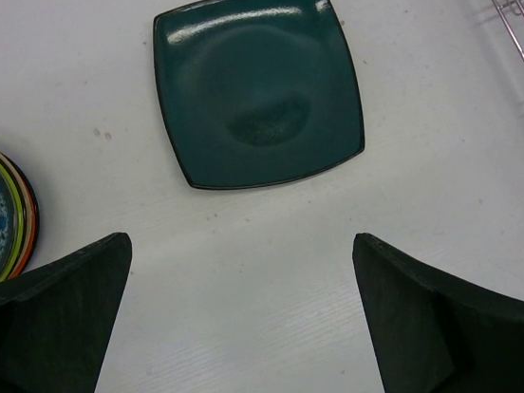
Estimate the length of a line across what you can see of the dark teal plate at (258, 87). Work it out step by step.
Real span ≈ 18.4 cm
Opposite edges: (161, 109), (353, 68)
Span in pixels = √((353 − 161)² + (109 − 68)²) = 196 px
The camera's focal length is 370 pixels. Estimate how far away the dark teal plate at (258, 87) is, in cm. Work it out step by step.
Distance from the camera = focal length × real span ÷ span in pixels = 370 × 18.4 ÷ 196 = 34.7 cm
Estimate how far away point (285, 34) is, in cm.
34.8
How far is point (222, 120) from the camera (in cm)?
33.8
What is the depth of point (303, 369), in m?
0.351
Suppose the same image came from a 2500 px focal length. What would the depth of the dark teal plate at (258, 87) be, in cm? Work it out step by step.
Distance from the camera = focal length × real span ÷ span in pixels = 2500 × 18.4 ÷ 196 = 234.7 cm
